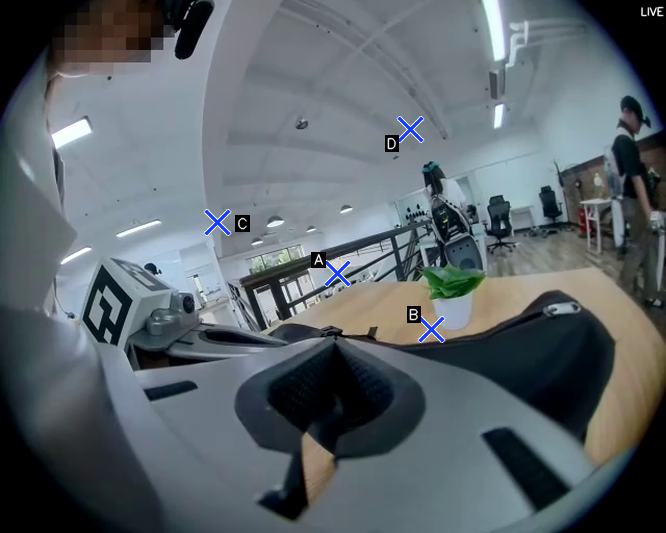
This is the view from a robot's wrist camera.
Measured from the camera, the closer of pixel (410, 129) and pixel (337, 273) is pixel (410, 129).
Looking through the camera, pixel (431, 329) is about 1.2 ft away.
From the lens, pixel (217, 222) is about 8.3 ft away.
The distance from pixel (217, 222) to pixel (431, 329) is 11.3 ft.
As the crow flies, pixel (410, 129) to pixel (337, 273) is 19.3 ft.
